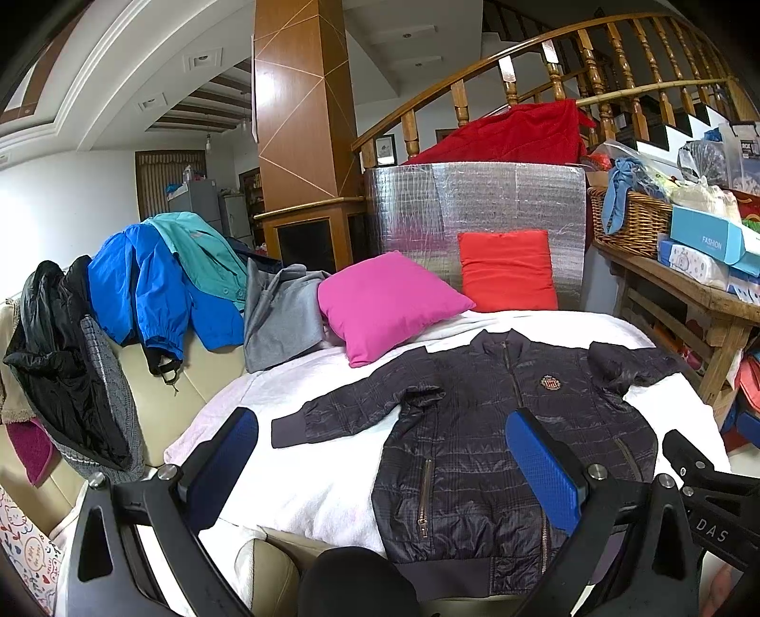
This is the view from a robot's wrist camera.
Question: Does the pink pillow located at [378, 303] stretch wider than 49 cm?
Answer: No.

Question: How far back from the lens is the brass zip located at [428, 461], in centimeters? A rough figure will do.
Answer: 42

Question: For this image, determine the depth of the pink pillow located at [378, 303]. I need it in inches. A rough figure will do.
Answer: 32

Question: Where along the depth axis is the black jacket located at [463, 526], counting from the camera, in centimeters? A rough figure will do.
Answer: 31

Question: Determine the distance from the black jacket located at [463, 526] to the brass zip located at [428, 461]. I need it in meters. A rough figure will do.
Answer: 0.13

